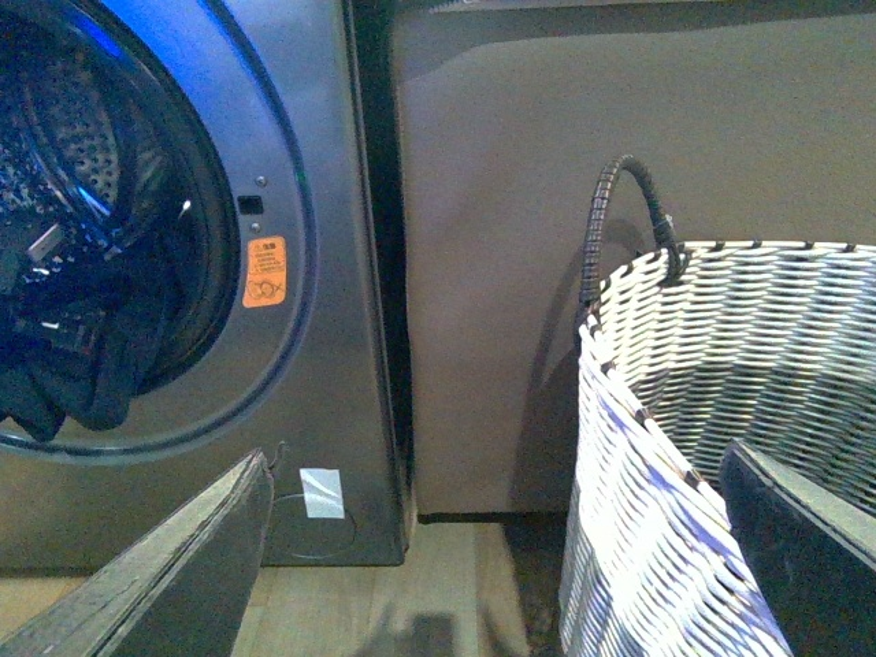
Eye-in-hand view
**Question:** Is 20 cm more than the distance from the fingertips to the basket handle? Answer yes or no.
**Answer:** No.

